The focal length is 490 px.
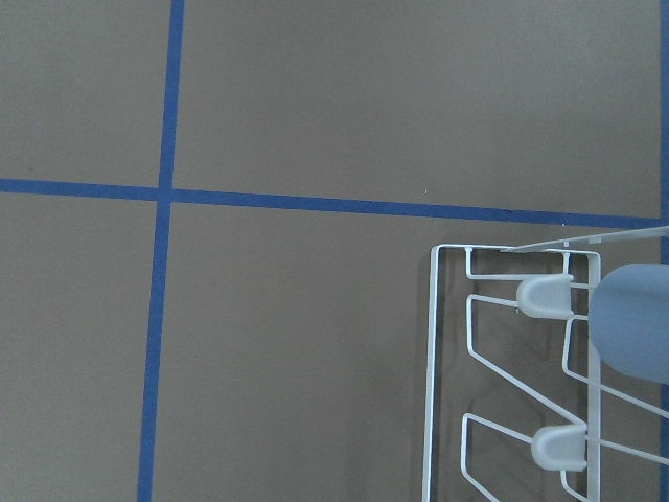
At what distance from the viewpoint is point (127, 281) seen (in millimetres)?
356

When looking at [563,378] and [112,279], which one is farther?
[563,378]

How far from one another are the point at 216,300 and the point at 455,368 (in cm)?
18.8

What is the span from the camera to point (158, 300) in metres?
0.357

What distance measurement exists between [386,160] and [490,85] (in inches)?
4.19

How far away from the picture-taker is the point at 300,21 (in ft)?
1.247

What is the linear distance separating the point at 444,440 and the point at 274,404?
132mm

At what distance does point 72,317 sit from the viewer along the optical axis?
1.150 feet

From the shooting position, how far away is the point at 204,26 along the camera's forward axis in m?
0.374

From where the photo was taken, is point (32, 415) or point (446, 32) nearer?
point (32, 415)

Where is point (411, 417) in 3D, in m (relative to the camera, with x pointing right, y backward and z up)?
(0.058, -0.367, -0.125)

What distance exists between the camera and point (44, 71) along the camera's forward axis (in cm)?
36.1

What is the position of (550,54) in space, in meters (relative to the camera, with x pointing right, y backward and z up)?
(0.176, -0.396, 0.162)

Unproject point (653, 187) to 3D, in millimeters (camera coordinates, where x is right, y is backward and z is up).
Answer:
(262, -397, 54)

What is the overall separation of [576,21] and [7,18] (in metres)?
0.448

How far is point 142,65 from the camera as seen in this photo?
36.8 centimetres

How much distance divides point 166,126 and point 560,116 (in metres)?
0.312

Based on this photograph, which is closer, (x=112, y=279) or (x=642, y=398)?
(x=112, y=279)

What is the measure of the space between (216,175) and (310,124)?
0.268 ft

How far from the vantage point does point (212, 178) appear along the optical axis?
36.6cm

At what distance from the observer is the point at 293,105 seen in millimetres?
375
